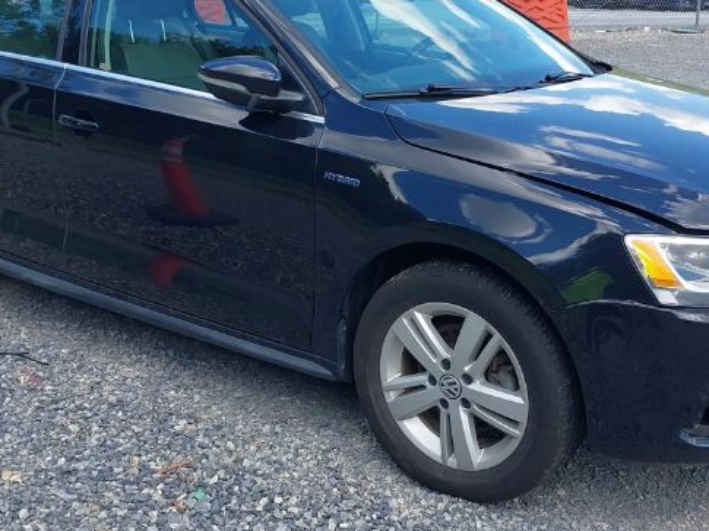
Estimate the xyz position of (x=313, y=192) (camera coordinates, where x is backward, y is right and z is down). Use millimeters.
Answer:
(-3277, -127, -227)

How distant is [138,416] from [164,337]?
29.5 inches

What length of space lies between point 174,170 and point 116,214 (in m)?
0.37

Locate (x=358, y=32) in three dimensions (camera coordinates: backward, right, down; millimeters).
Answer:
(-3643, 15, -806)

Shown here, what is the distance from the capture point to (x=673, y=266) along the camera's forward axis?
2717 mm

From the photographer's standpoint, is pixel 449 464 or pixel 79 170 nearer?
pixel 449 464

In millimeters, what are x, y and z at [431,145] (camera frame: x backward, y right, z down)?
(-3078, 226, -350)

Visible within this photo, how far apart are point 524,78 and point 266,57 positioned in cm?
95

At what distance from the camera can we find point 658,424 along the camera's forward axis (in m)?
2.80

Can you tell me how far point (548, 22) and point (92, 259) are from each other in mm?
13109

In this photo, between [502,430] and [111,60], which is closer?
[502,430]

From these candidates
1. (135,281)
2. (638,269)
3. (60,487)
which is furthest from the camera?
(135,281)

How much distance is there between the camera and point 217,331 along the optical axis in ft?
12.1

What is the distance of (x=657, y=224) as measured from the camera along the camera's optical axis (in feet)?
9.00

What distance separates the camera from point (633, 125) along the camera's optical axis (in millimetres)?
3245

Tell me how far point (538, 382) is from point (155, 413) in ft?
4.82

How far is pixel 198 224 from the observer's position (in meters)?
3.61

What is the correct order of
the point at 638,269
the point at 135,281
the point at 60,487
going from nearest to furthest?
the point at 638,269
the point at 60,487
the point at 135,281

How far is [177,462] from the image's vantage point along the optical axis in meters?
3.37

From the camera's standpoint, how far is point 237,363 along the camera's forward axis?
4157mm

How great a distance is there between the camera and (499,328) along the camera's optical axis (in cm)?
293

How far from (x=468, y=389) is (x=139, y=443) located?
1.15m
